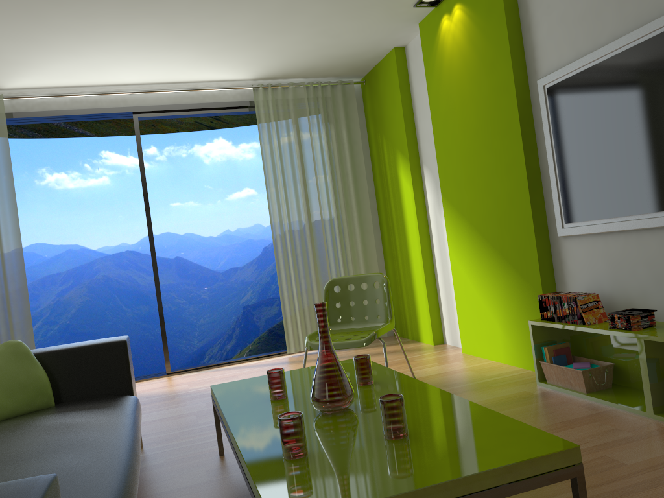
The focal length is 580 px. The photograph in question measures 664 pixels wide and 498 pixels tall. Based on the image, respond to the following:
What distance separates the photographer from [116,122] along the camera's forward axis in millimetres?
11055

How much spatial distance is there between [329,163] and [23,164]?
7.26m

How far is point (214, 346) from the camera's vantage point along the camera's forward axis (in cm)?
1142

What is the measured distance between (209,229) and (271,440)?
9.92m

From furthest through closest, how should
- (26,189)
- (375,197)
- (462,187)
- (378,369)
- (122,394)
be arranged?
(26,189)
(375,197)
(462,187)
(122,394)
(378,369)

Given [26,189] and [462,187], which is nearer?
[462,187]

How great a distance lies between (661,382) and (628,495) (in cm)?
88

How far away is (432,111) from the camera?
14.8 feet

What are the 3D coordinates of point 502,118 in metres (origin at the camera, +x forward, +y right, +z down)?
(3.66, 1.09, -0.83)

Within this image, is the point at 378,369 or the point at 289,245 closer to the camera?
the point at 378,369

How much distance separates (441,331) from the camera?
505 centimetres

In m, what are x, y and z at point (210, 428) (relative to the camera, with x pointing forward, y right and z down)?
(3.34, -0.71, 1.05)

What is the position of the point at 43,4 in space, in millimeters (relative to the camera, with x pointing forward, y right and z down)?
(3474, -1741, -1475)

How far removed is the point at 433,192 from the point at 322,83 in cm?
166

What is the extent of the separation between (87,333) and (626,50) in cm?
1017

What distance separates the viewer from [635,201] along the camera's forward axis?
2826 mm

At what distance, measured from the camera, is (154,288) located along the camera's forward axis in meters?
11.1

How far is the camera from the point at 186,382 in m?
4.82

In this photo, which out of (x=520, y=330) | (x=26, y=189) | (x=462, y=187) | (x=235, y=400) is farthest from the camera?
(x=26, y=189)

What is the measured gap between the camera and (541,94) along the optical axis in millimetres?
3391

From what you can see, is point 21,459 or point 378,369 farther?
point 378,369

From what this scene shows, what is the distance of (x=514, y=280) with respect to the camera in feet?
12.3

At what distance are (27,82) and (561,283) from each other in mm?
4377
